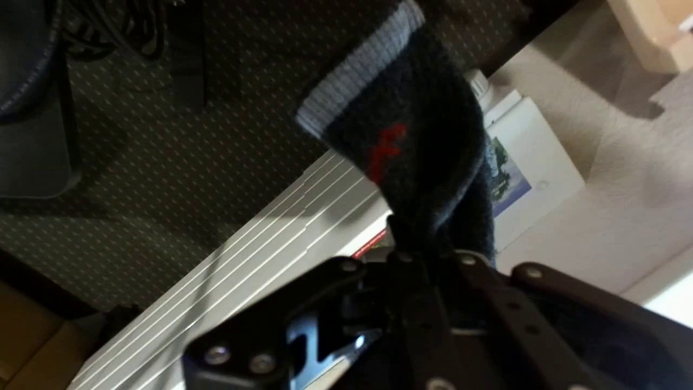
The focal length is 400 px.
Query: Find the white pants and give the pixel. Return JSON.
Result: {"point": null}
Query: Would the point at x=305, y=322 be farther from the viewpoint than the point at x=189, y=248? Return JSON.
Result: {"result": false}
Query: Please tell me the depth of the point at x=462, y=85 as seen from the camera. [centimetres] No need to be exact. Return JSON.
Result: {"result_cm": 15}
